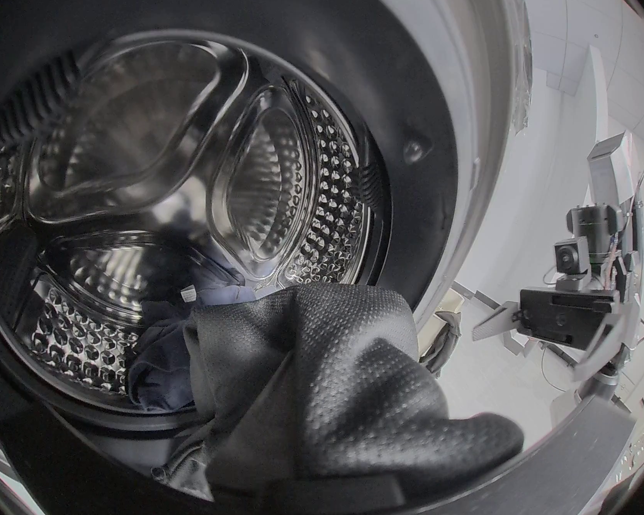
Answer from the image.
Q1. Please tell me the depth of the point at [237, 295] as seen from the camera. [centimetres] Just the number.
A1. 35.8

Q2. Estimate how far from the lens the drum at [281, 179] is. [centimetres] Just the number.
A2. 35.8

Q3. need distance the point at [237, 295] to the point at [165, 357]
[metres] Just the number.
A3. 0.210

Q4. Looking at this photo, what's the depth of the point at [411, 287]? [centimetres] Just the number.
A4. 16.1

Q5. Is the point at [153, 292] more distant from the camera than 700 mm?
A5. No.

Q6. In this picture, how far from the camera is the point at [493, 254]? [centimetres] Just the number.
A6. 171.4

